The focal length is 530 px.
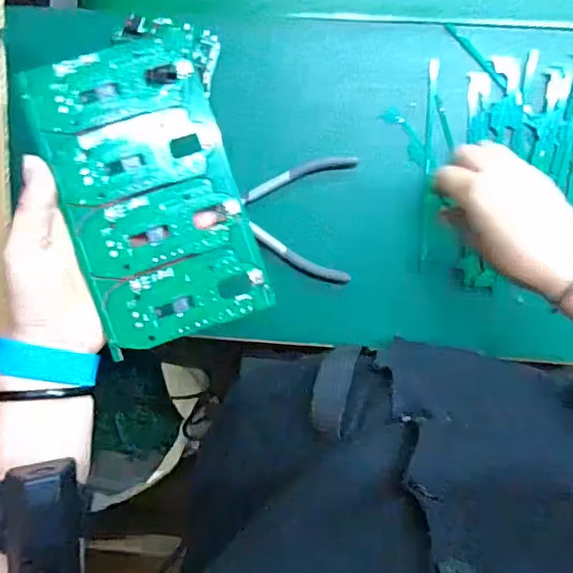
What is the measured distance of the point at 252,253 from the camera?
1.159 ft

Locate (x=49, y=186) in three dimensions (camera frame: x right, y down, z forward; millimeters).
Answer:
(-135, -57, 300)

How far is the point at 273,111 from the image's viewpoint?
0.480 m

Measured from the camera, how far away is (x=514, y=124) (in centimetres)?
46.1

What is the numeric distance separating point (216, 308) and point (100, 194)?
0.340 feet

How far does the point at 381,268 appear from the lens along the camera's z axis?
51.6 centimetres

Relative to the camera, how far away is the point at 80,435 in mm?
338

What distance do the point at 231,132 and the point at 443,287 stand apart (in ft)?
0.806

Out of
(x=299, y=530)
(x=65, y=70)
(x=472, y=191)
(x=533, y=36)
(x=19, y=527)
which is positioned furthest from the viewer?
(x=533, y=36)

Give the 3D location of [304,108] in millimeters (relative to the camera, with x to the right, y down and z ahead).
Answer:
(17, -165, 480)

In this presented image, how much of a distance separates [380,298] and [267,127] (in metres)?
0.198

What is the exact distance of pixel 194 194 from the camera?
1.125 feet

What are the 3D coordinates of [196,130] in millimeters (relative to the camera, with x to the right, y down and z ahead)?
(-59, -103, 340)

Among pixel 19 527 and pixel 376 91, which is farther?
pixel 376 91

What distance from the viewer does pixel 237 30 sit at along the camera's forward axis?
0.471 metres

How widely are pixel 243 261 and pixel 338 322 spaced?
20.9 centimetres

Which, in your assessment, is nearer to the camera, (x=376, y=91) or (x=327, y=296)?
(x=376, y=91)

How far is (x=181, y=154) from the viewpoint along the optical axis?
340 millimetres

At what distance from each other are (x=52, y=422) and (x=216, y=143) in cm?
20.0

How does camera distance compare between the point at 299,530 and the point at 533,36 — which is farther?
the point at 533,36

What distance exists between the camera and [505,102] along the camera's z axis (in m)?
0.457

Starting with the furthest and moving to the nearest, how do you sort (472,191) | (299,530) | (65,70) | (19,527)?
1. (472,191)
2. (65,70)
3. (19,527)
4. (299,530)

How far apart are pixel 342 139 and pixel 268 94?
8.0cm
